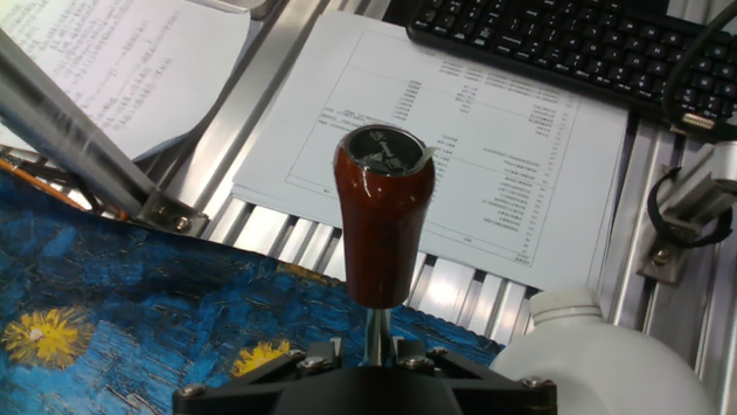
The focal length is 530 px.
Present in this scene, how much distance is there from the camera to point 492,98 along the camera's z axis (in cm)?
47.2

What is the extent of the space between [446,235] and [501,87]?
15.4cm

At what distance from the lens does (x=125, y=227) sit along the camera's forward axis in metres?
0.44

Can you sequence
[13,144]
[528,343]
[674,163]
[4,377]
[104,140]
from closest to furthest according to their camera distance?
1. [528,343]
2. [104,140]
3. [4,377]
4. [674,163]
5. [13,144]

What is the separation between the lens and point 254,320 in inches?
15.80

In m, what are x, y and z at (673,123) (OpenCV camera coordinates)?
(0.143, -0.039, 0.246)

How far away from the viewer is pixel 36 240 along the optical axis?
1.449 ft

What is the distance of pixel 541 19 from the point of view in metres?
0.48

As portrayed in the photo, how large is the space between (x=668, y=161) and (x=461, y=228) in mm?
184

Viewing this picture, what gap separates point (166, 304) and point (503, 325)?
0.26 metres

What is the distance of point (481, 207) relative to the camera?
0.43 m

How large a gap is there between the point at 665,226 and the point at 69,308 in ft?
1.48

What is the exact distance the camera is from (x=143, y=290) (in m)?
0.42

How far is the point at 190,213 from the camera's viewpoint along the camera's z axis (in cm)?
43.4

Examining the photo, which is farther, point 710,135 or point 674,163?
point 674,163

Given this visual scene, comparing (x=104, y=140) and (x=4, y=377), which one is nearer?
(x=104, y=140)

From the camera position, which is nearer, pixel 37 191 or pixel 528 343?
pixel 528 343

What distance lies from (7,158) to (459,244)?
401mm

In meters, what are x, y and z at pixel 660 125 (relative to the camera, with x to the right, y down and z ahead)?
(0.252, -0.070, 0.454)

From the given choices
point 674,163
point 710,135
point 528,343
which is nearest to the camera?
point 710,135

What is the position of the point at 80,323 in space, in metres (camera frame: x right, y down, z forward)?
(-0.221, 0.088, 0.409)

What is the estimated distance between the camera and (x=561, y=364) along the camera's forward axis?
27.7 cm

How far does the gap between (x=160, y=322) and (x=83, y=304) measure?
0.07 meters
